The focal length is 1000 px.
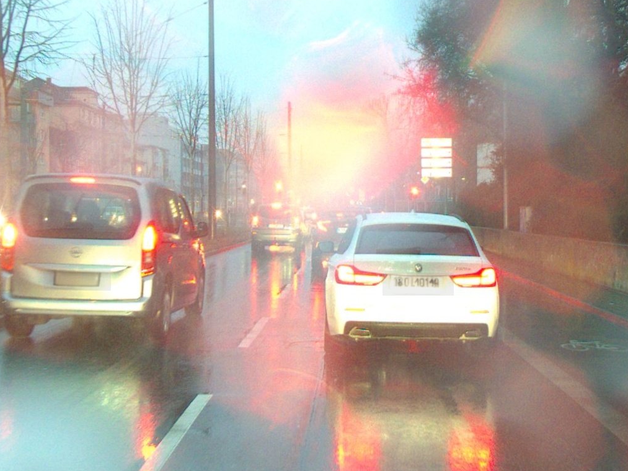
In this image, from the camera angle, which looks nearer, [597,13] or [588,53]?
[597,13]

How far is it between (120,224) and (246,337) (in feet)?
5.65

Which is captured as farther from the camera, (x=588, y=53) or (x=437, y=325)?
(x=588, y=53)

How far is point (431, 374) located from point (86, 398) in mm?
3566

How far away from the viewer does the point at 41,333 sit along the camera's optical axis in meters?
10.3

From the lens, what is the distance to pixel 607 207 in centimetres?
2414

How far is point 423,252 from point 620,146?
38.8 ft

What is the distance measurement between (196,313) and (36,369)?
168cm

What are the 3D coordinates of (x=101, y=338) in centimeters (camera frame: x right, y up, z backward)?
(-218, -100, -1047)

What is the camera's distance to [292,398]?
31.8ft

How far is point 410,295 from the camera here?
32.0 feet

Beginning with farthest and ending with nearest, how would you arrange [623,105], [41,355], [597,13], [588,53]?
1. [588,53]
2. [597,13]
3. [623,105]
4. [41,355]

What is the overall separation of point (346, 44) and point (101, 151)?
48.6 m

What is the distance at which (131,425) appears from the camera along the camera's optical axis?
34.4 feet

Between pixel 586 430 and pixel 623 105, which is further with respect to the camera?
pixel 623 105

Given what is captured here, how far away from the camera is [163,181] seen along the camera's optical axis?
10.6 metres

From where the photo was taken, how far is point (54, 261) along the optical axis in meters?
10.5

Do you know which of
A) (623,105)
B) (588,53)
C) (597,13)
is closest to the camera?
(623,105)

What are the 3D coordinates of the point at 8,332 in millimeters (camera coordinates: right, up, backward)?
(-3116, -940, -10473)

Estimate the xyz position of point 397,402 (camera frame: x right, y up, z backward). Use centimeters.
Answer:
(80, -154, -968)

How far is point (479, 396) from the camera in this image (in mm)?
9641

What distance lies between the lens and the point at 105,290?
34.5 feet

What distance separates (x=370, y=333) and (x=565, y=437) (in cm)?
207
